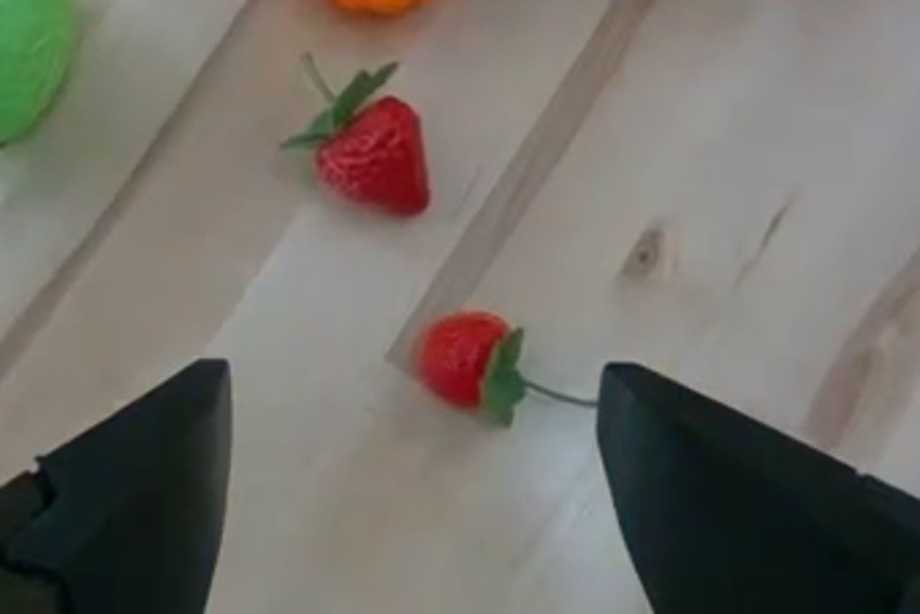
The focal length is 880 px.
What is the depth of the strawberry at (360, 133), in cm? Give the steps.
True span ≈ 3.6 cm
Endpoints: (356, 199), (364, 72)
Span in the image = √((364 - 356)² + (199 - 72)²) = 127 px
Distance = focal length × true span / span in the image = 880 × 3.6 / 127 = 24.9 cm
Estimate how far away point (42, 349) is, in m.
0.255
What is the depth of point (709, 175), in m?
0.264
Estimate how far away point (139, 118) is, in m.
0.271
